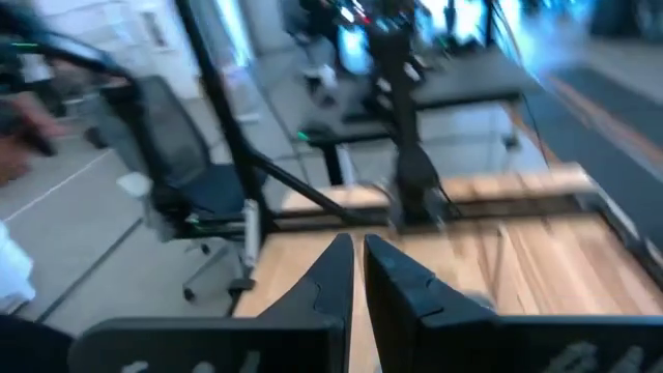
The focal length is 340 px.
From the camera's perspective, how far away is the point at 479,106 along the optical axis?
100.4 centimetres

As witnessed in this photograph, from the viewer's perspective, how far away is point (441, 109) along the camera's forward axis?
40.00 inches

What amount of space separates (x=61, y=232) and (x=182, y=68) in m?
3.069

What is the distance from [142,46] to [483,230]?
532.5 cm

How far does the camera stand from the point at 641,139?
2.301 m

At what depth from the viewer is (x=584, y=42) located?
13.568 ft

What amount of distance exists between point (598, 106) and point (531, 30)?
2.607 meters

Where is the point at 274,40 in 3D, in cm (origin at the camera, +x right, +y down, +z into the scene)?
(-77.9, -208.9, 472.7)

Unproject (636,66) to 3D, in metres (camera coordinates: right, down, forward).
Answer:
(3.044, -1.204, 3.285)

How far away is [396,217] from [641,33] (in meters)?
4.950

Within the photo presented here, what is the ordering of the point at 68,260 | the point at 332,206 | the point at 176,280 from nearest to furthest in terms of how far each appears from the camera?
the point at 332,206, the point at 176,280, the point at 68,260

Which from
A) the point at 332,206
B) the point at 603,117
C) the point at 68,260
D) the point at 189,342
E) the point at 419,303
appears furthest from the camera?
the point at 603,117

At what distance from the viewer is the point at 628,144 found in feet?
7.510

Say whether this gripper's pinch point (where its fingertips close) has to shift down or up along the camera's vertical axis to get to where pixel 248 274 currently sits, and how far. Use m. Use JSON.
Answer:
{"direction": "down", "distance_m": 0.171}

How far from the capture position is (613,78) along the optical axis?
3172mm

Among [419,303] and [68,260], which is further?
[68,260]

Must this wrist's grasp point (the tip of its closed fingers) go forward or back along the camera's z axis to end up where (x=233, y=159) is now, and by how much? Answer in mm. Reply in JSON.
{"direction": "forward", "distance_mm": 600}

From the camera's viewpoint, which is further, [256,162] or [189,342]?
[256,162]

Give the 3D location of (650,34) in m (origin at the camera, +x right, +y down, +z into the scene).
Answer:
(3.637, -1.742, 3.773)

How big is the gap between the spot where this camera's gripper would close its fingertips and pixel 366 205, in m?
0.736

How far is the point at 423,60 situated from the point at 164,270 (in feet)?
5.960

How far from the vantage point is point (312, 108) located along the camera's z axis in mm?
1375

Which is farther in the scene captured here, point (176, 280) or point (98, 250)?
point (98, 250)

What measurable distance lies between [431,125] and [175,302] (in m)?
2.338

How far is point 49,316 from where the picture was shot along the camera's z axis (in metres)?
1.870

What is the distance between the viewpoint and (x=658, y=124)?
7.858 feet

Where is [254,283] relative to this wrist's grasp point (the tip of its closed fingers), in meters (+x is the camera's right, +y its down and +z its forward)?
(-0.170, 0.183, 0.603)
